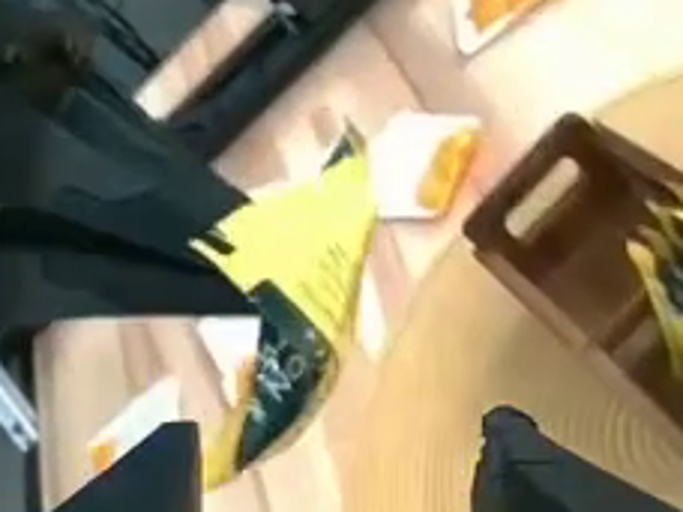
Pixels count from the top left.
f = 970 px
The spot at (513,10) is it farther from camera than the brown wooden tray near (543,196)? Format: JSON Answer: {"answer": true}
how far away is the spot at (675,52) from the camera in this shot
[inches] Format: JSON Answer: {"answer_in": 20}
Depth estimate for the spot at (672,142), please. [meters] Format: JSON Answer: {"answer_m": 0.47}
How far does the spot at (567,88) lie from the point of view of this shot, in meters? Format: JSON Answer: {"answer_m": 0.53}
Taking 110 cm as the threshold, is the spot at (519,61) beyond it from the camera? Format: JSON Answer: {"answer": false}
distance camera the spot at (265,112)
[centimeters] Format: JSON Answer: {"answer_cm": 73}
